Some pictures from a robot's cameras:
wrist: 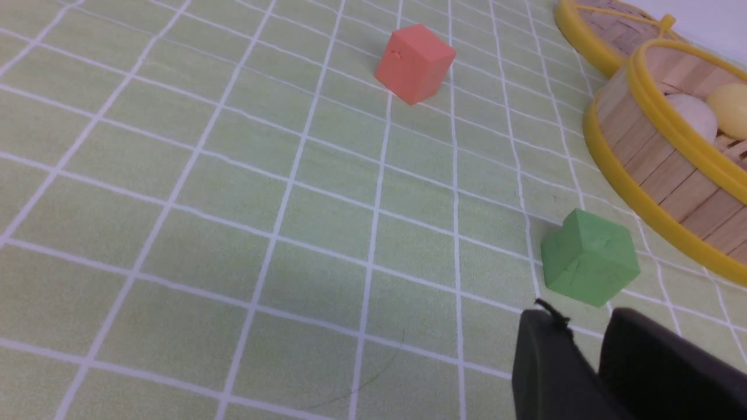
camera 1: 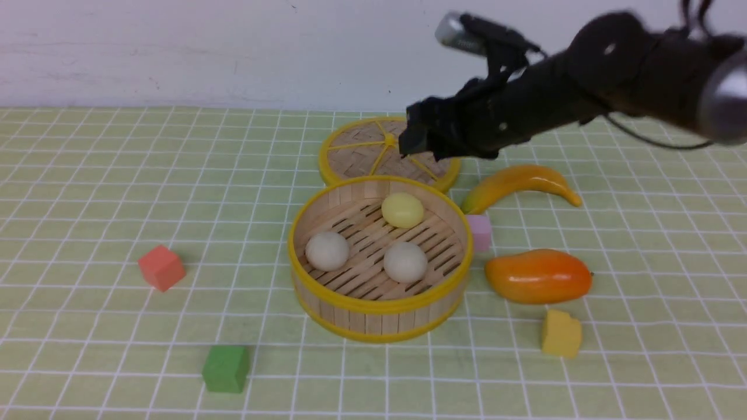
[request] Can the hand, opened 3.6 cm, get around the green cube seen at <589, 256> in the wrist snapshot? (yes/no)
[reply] no
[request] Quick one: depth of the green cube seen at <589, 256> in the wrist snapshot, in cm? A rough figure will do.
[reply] 28
